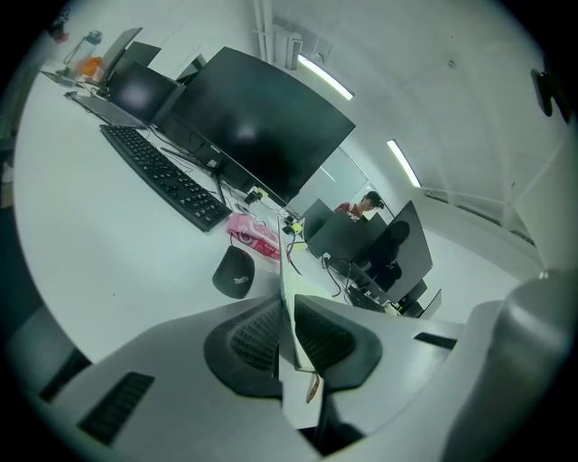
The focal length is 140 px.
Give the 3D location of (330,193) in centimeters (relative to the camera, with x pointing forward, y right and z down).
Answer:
(326.7, 104.0, -85.0)

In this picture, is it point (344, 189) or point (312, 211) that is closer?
point (312, 211)

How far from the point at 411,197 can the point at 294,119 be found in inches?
198.44

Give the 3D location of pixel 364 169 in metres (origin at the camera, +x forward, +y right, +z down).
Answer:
(3.139, 1.980, -1.525)

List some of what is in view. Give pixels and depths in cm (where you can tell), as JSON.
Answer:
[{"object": "black mouse", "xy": [237, 272], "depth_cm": 17.7}, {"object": "notebook", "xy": [284, 271]}]

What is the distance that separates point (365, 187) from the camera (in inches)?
129.29

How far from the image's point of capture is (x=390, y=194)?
340.5 centimetres

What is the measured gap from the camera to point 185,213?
8.27 inches

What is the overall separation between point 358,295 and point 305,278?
32.8 centimetres

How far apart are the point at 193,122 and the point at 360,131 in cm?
387.3

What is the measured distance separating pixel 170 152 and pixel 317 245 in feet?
2.39

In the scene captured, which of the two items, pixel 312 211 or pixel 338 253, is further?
pixel 312 211

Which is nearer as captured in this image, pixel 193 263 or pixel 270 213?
pixel 193 263

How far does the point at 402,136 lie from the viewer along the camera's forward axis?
8.108 ft

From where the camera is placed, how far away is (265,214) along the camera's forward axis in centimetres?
65.0

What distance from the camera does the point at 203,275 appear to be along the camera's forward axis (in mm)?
158

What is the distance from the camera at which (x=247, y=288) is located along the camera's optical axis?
181 mm

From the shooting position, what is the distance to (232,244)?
268 millimetres
